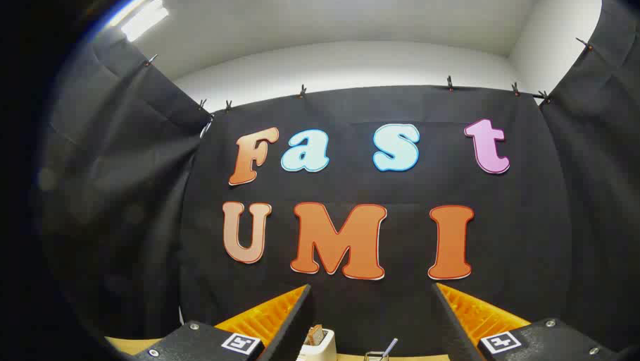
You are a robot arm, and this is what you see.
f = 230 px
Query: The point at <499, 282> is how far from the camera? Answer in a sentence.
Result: In camera coordinates, the point at <499, 282> has a depth of 502mm.
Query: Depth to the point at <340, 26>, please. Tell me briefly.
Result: The depth of the point at <340, 26> is 1588mm.
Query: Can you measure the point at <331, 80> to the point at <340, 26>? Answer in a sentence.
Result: The Euclidean distance from the point at <331, 80> to the point at <340, 26> measures 698mm.
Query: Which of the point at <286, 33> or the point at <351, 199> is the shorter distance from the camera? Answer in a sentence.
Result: Of the two, the point at <286, 33> and the point at <351, 199>, the one nearest the camera is the point at <351, 199>.
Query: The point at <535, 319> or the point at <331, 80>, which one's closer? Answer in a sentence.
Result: Between the point at <331, 80> and the point at <535, 319>, the one more in the foreground is the point at <535, 319>.
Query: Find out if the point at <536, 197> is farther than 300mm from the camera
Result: Yes
